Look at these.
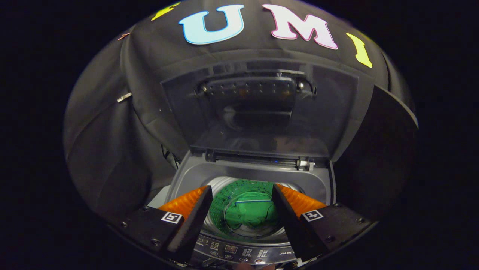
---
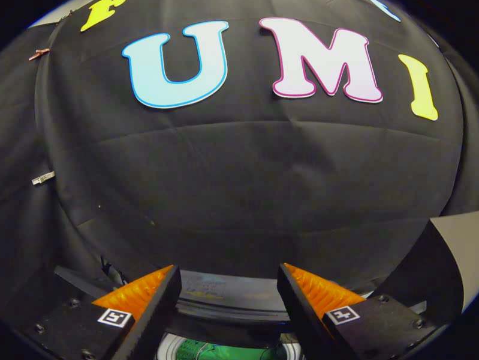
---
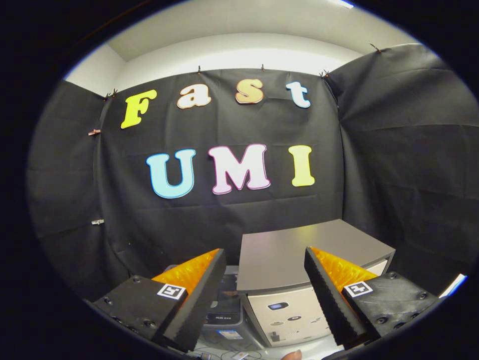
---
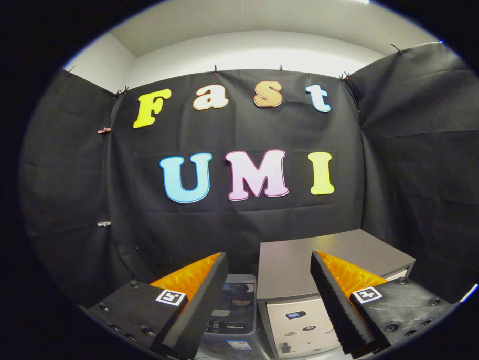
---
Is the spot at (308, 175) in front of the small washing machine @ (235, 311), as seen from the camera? No
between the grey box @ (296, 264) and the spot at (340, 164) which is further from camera The spot at (340, 164)
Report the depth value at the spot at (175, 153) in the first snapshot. 91.5 cm
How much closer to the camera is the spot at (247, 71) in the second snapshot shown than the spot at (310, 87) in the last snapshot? 57.6 cm
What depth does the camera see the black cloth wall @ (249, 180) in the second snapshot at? 55.7 cm
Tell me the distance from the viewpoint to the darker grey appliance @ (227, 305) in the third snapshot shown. 40.2 cm
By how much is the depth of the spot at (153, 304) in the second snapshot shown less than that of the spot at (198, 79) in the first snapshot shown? 9.0 cm
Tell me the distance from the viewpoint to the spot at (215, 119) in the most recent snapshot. 99.8 cm
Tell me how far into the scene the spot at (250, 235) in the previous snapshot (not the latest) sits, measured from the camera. 53.0 cm
